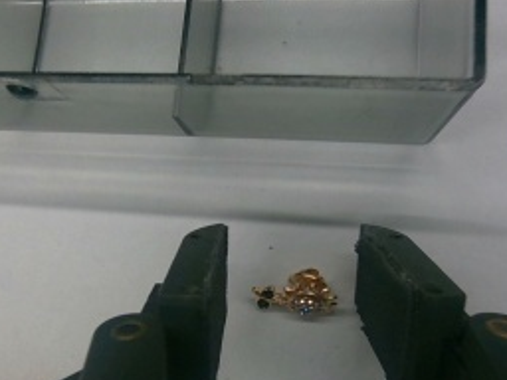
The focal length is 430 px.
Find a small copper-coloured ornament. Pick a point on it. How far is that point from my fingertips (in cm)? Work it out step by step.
Where the fingertips would meet: pixel (288, 266), depth ≈ 11.2 cm
Small copper-coloured ornament: pixel (305, 297), depth ≈ 11.3 cm
Ahead = object depth - fingertip depth = 11.3 - 11.2 = 0.1 cm
Right of the fingertips ≈ 0.5 cm
Down from the fingertips ≈ 0.8 cm
Total distance = √(ahead² + right² + down²) = √(0.1² + 0.5² + 0.8²) = 0.9 cm
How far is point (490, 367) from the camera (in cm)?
6.0
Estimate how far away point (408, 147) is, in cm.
11.9
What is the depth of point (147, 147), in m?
0.130
